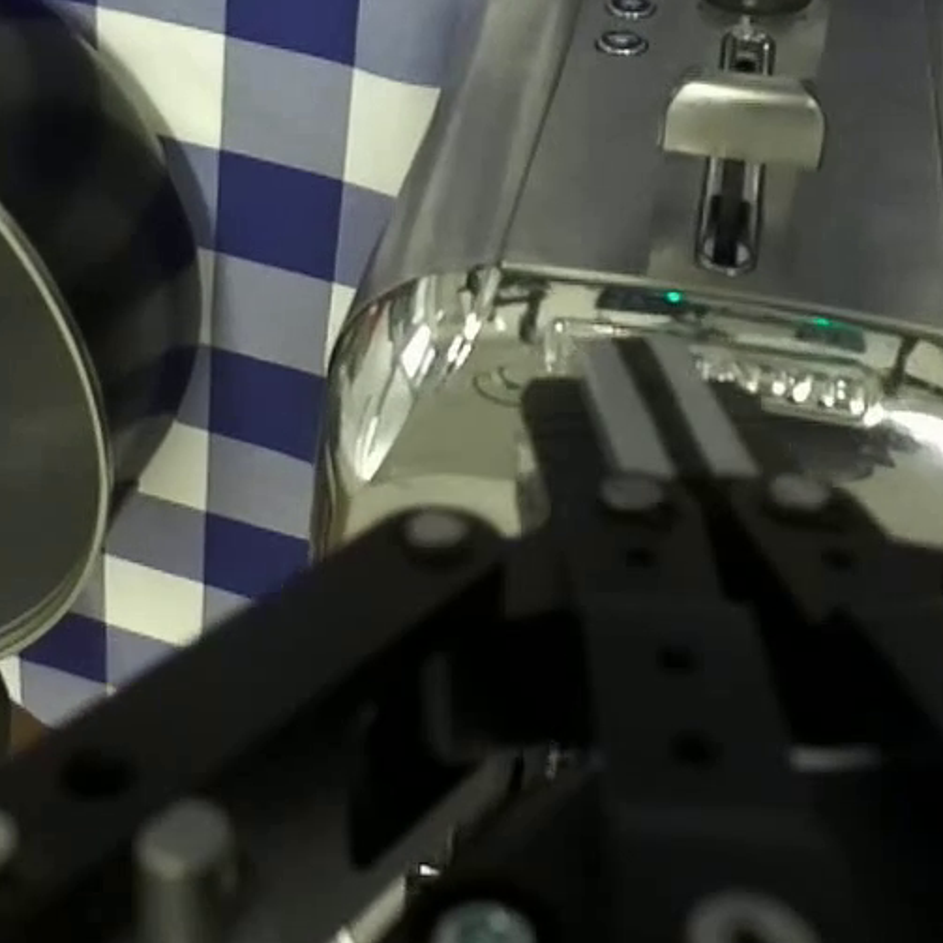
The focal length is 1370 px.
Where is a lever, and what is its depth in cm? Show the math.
Pixel: (741, 119)
Opposite edges: (666, 111), (823, 126)
Size in pixels = √((823 − 666)² + (126 − 111)²) = 158 px
Real size ≈ 2.8 cm
Distance = focal length × real size ÷ size in pixels = 1370 × 2.8 ÷ 158 = 24.3 cm
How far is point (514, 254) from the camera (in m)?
0.261
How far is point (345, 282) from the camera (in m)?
0.479
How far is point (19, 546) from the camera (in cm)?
43.1
